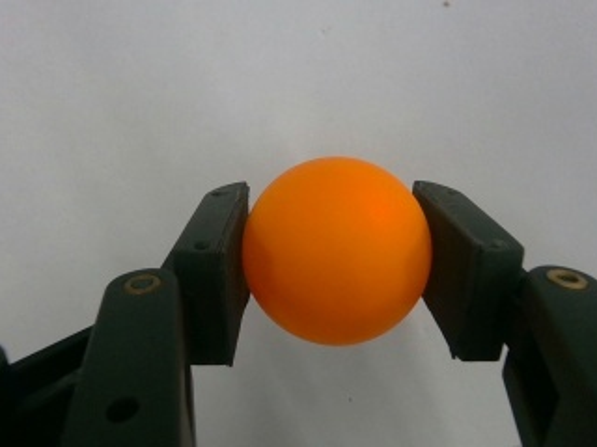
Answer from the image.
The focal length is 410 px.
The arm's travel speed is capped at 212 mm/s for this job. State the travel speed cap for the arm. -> 212 mm/s
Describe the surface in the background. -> It is a plain, whitish-grey surface with a few small dark specks.
The spot at pixel x=45, y=95 is how far from the orange ball located at x=336, y=250? Report lengths in cm. A rough figure will do. -> 14 centimetres
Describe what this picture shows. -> A smooth orange ball sits between the two black fingers of a gripper, in front of a plain pale surface.
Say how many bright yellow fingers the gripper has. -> The gripper's two visible fingers are black, not yellow.
the spot at pixel x=433, y=107 or the orange ball located at x=336, y=250 nearer to camera -> the orange ball located at x=336, y=250
